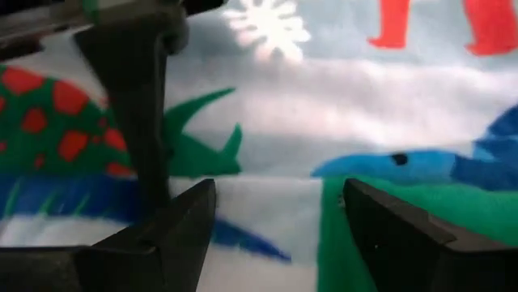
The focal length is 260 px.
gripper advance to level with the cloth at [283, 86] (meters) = 0.05
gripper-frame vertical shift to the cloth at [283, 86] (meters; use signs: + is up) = 0.04
